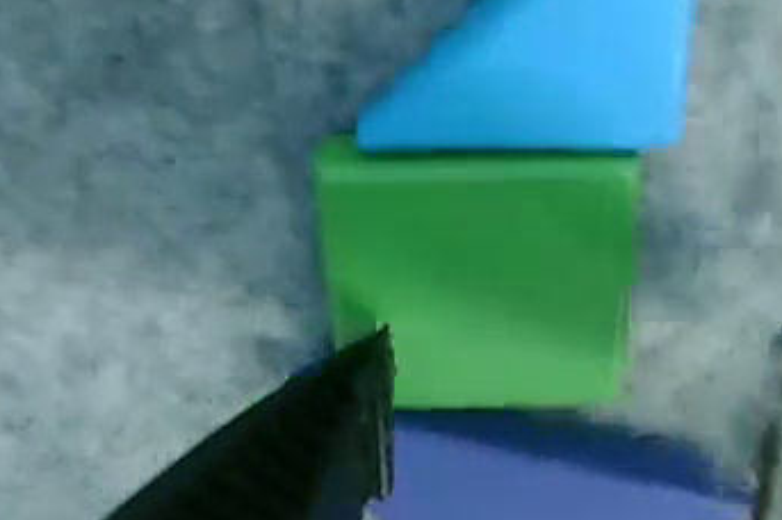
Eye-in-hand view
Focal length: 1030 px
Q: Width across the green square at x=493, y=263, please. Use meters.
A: 0.035 meters
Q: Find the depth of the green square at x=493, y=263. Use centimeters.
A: 11.7 centimeters
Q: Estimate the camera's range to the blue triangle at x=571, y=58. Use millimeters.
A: 104 millimeters
